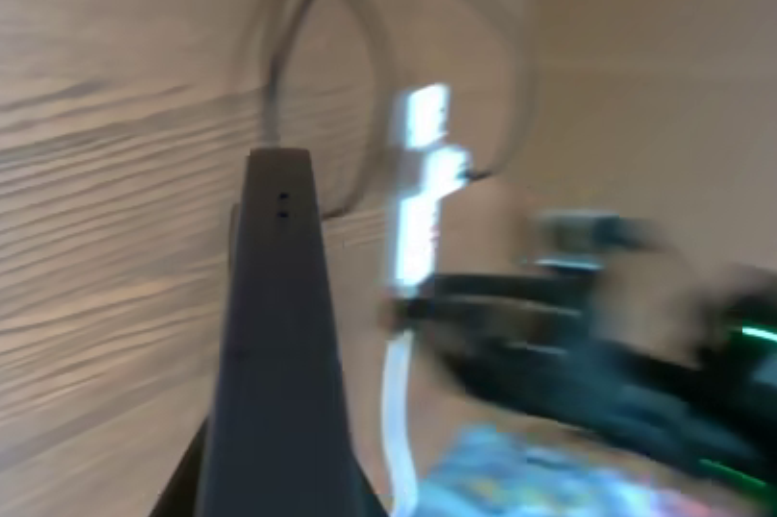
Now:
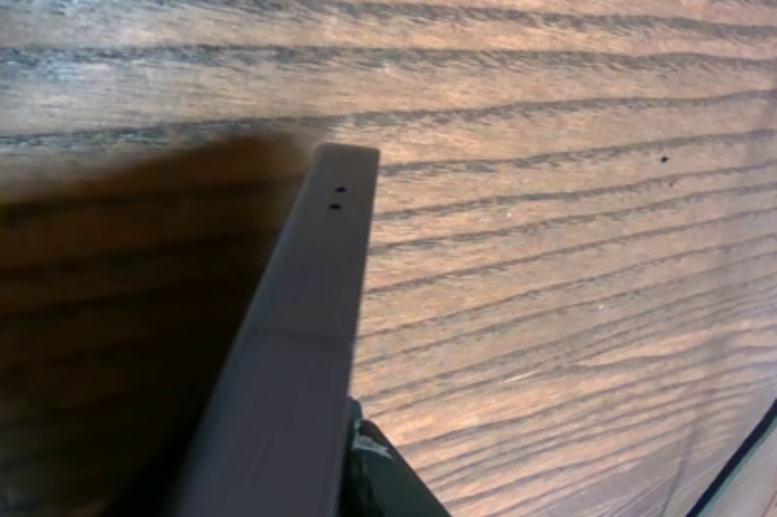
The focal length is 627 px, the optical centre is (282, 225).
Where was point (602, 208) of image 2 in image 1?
[158, 207]
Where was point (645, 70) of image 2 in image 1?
[153, 158]
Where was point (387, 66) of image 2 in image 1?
[48, 186]
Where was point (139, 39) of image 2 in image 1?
out of view
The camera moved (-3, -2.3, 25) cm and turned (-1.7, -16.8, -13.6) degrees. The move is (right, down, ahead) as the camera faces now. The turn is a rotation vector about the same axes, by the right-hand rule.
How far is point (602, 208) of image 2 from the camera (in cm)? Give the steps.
Match in image 1: (158, 207)
Lens distortion: small
Corrected for the turn = (158, 207) rotated by (1.7, 16.8, 13.6) degrees = (352, 182)
Shift in x = 352 - 602 = -250 px
Pixels from centre = 352 - 282 = 70 px
Depth = (focal length · move right - pixels from centre · move ahead) / shift = (627 · (-3) - 70 · 25) / (-250) = (-1881 - 1750) / (-250) = -3631 / (-250) = 14.5 cm
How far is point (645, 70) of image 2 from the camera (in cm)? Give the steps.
Match in image 1: (153, 158)
Lens distortion: small
Corrected for the turn = (153, 158) rotated by (1.7, 16.8, 13.6) degrees = (358, 134)
Shift in x = 358 - 645 = -287 px
Pixels from centre = 358 - 282 = 76 px
Depth = (focal length · move right - pixels from centre · move ahead) / shift = (627 · (-3) - 76 · 25) / (-287) = (-1881 - 1900) / (-287) = -3781 / (-287) = 13.2 cm
